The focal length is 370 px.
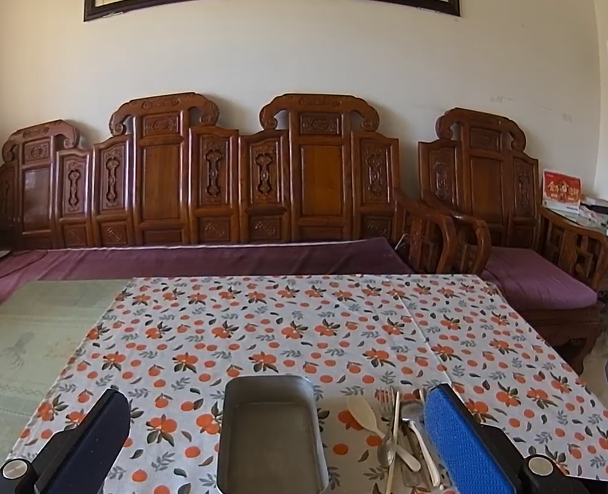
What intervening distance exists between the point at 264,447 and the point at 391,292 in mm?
550

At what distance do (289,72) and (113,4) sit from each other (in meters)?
0.947

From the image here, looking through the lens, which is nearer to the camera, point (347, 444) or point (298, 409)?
point (347, 444)

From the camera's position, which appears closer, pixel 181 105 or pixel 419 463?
pixel 419 463

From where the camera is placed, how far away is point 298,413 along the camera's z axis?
19.50 inches

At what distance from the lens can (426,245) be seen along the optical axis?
1.226 m

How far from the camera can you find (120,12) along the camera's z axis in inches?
52.38

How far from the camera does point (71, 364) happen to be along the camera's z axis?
559 mm

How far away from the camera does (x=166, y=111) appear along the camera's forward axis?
1483 mm

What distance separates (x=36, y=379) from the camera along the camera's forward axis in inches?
19.85

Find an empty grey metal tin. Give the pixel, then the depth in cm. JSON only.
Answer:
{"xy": [273, 445], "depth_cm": 43.3}

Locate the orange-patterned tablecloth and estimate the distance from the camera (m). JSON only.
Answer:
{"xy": [279, 323], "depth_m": 0.736}

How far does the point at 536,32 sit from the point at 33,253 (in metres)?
2.845

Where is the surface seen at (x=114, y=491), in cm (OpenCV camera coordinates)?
(-23.0, 29.5, 33.1)

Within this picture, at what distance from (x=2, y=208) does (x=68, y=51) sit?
35.43 inches

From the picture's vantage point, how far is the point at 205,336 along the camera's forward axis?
2.243ft

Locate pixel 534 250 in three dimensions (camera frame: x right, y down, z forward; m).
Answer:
(1.175, -0.012, 1.604)

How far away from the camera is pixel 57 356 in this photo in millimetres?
576

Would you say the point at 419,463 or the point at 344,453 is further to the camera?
the point at 344,453
